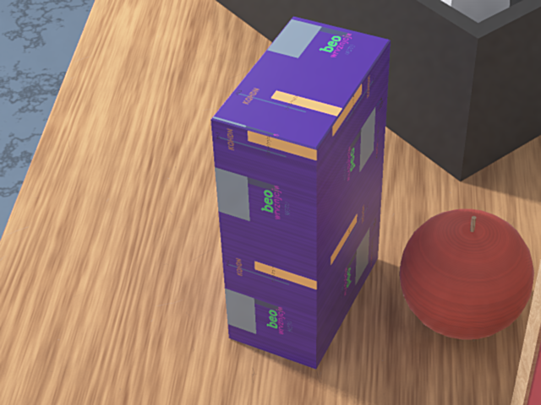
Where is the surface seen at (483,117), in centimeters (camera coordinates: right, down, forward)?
(14.2, -5.7, 73.4)

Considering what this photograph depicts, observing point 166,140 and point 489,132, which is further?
point 166,140

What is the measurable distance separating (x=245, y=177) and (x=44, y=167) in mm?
266

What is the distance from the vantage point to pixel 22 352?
26.06 inches

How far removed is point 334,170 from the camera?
0.565m

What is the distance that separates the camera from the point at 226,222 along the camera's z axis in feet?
1.949

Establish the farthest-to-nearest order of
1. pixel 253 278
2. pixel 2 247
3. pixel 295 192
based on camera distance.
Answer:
pixel 2 247 > pixel 253 278 > pixel 295 192

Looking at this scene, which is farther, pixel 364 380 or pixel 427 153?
pixel 427 153

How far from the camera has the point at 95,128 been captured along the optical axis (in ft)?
2.673

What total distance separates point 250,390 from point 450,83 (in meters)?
0.243

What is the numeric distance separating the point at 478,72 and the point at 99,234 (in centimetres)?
27.0

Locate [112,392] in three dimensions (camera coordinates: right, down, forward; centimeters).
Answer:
(-9.1, 11.1, 63.8)

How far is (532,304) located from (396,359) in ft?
0.528

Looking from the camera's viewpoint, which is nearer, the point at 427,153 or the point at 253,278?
the point at 253,278

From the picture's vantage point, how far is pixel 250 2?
889 mm

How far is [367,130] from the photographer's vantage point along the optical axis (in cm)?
60.1

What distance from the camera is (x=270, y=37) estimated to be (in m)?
0.887

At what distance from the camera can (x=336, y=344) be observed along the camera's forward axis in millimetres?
660

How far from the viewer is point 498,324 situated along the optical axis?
626 millimetres

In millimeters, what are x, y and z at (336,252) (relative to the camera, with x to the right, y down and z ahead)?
(36, 28, 613)

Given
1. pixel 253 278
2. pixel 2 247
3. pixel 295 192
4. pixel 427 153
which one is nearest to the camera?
pixel 295 192

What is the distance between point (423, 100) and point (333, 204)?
0.201m

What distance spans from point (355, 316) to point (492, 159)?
0.174 meters
